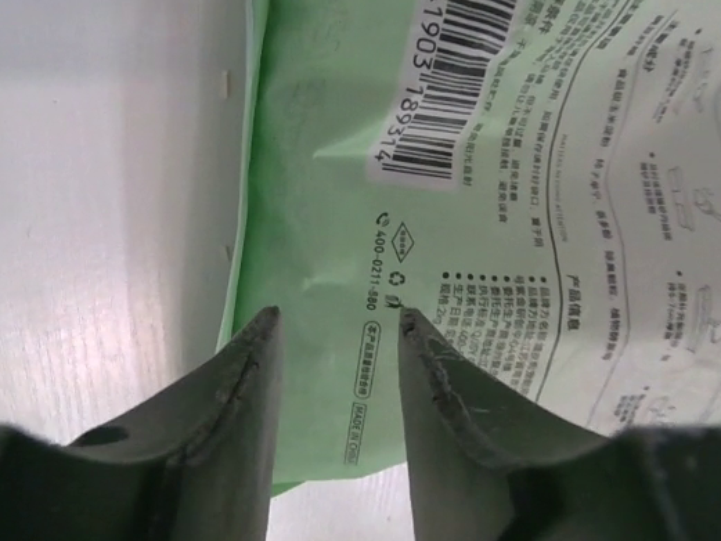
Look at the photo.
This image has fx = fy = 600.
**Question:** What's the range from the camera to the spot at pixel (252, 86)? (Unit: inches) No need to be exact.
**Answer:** about 6 inches

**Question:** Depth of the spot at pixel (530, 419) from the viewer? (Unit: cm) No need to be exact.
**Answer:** about 8 centimetres

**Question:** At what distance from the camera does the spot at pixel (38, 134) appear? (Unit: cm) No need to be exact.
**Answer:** about 16 centimetres

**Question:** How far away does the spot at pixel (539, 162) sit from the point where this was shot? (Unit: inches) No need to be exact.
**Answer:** about 7 inches

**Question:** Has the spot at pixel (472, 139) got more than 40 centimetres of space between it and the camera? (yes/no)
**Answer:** no

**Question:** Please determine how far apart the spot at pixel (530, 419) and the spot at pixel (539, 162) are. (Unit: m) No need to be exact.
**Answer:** about 0.12 metres

